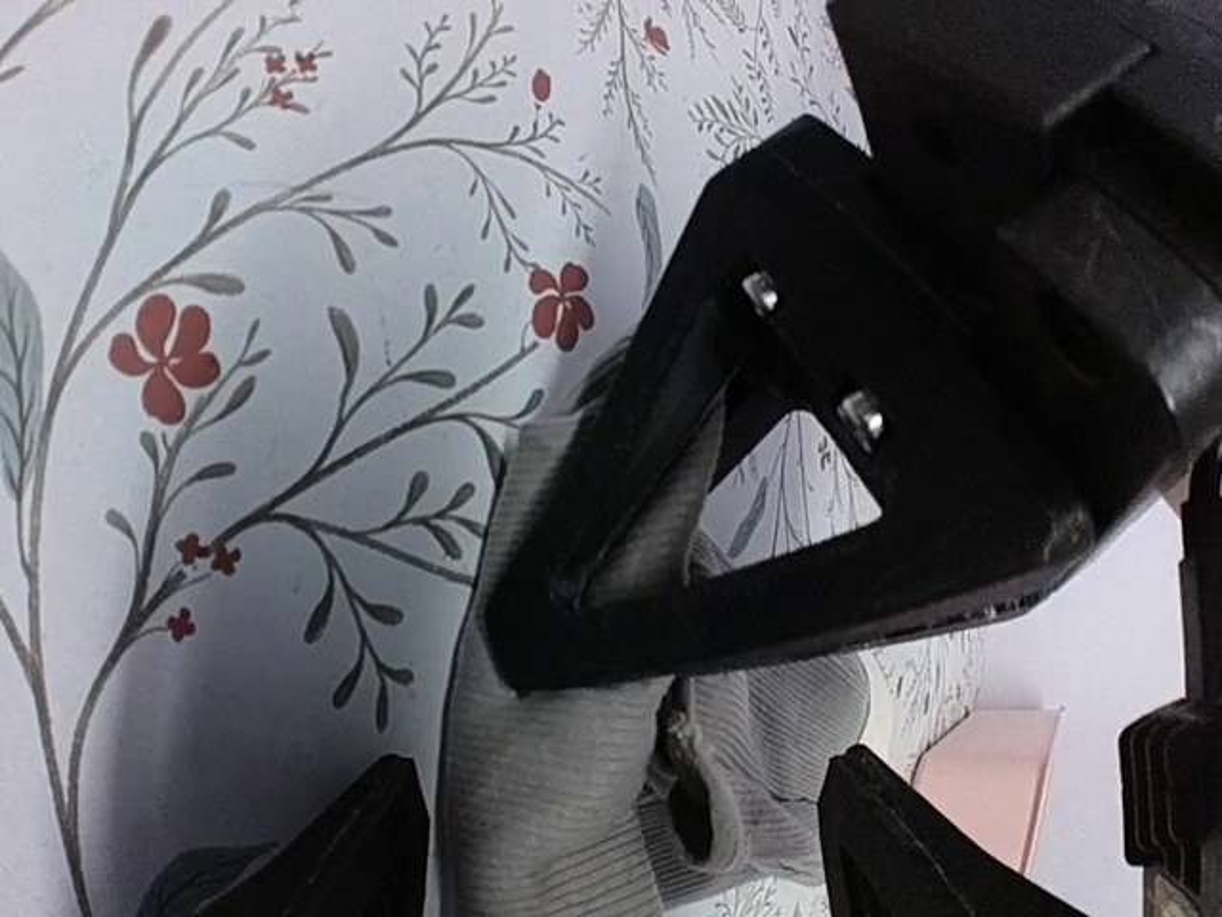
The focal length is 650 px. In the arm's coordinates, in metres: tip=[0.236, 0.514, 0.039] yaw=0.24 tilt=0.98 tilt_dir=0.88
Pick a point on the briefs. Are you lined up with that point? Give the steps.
Briefs: pixel (554, 765)
Where the gripper would land if it went straight down: (610, 782)
Gap right in the image ≈ -0.005 m
Gap up in the image ≈ 0.003 m
Image right, in the arm's axes = (cos(yaw), sin(yaw)) = (cos(0.24), sin(0.24)) = (0.971, 0.238)
Image up, in the arm's axes = (-sin(yaw), cos(yaw)) = (-0.238, 0.971)
Move = gap right · image right + gap up · image up = -0.005 · (0.971, 0.238) + 0.003 · (-0.238, 0.971) = (-0.006, 0.002) m
Target = tip + move = (0.236, 0.514) + (-0.006, 0.002) = (0.230, 0.516) m
Length of the move = √((-0.006)² + 0.002²) = 0.006 m
Lined up (within 0.02 m)? 0.006 < 0.02, so yes
